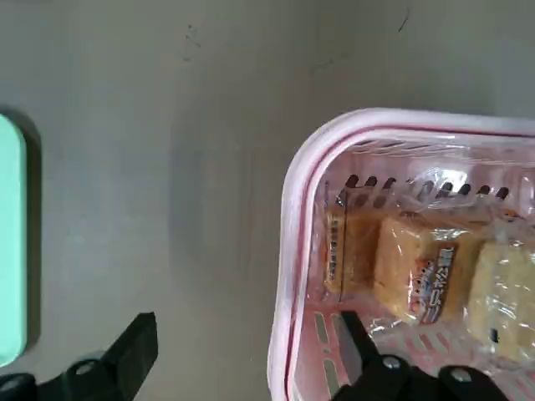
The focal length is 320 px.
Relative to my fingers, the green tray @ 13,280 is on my left.
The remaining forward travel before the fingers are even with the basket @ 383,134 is 1.1 cm.
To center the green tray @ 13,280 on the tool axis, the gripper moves 25.5 cm left and 4.6 cm down.
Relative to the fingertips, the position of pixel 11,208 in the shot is higher.
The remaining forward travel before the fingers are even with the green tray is 17.1 cm.
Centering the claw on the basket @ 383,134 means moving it 6.4 cm right and 8.7 cm up.
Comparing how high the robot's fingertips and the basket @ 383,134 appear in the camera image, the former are lower.
